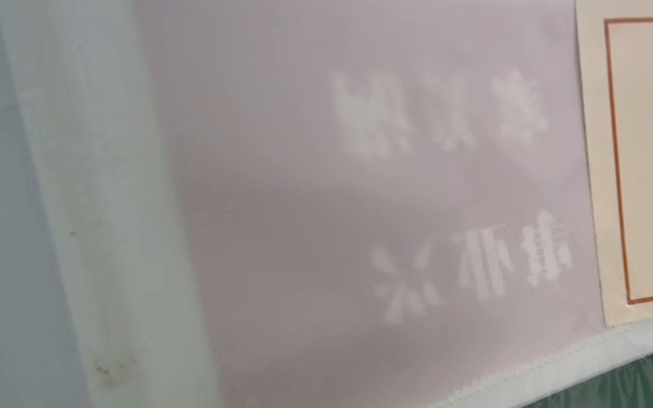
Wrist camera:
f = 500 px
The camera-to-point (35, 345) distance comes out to 5 in.
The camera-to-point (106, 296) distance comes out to 5 in.
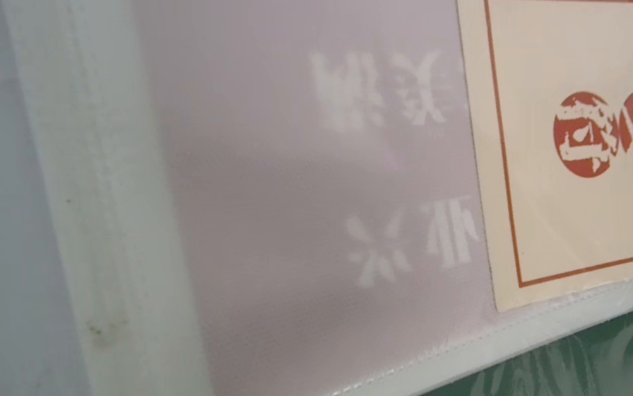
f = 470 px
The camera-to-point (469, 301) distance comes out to 6 in.
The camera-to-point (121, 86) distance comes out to 5 in.
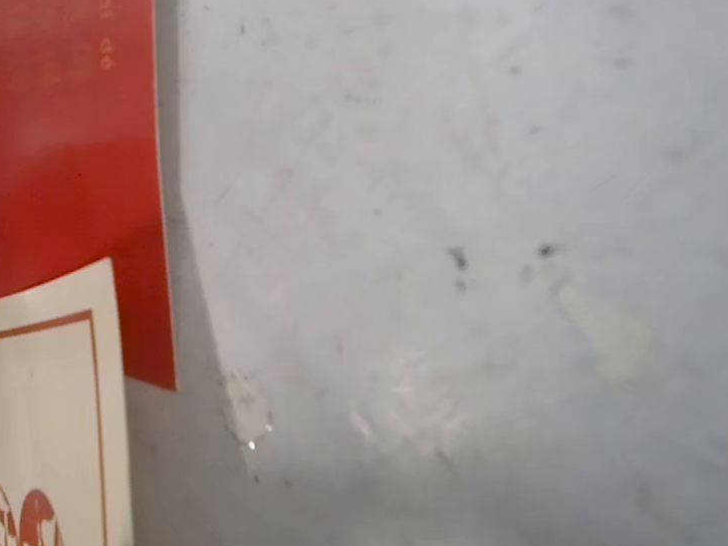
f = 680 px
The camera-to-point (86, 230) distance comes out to 4 in.
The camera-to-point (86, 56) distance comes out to 4 in.
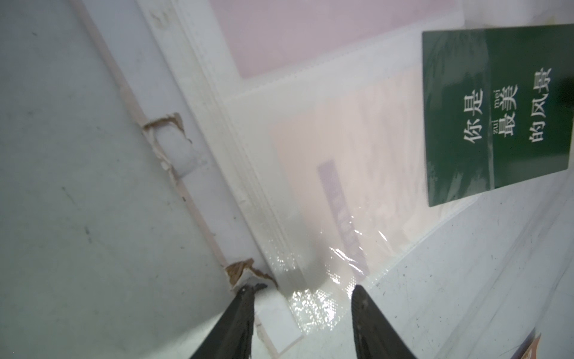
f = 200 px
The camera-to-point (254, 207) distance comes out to 4 in.
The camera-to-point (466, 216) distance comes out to 6 in.
